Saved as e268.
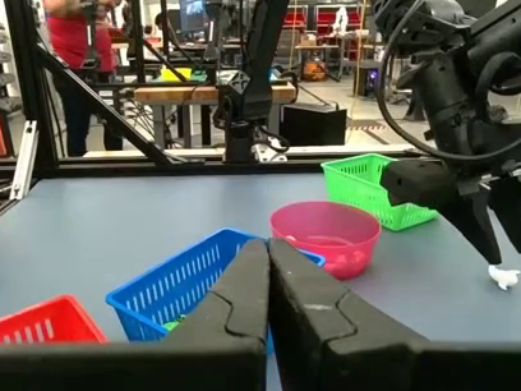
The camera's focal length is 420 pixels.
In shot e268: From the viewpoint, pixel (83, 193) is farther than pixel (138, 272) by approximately 23.7 centimetres.
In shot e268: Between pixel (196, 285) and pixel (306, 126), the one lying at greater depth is pixel (306, 126).
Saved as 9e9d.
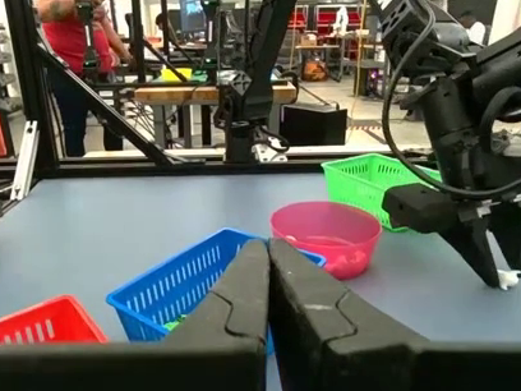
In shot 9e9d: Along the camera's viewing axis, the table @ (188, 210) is 60.7 centimetres out.
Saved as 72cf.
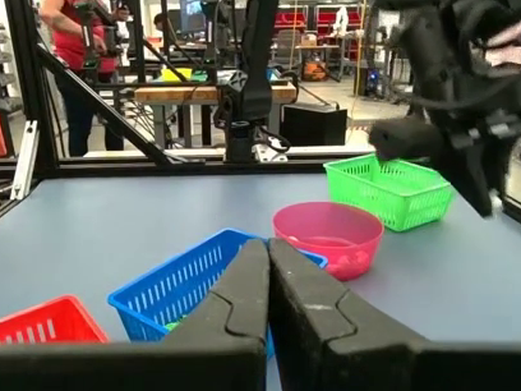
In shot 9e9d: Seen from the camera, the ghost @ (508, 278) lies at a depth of 42.4 centimetres.
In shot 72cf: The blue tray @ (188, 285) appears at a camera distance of 37.0 centimetres.
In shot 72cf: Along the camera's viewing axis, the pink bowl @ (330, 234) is 51.3 centimetres out.
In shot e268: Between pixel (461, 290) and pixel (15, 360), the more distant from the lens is pixel (461, 290).
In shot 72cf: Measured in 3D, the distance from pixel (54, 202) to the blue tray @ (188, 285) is 38.4 centimetres.
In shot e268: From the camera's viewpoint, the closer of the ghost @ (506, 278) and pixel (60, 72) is the ghost @ (506, 278).
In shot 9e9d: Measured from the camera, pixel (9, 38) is 65.1 centimetres away.
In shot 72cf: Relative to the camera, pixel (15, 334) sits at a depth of 27.6 centimetres.
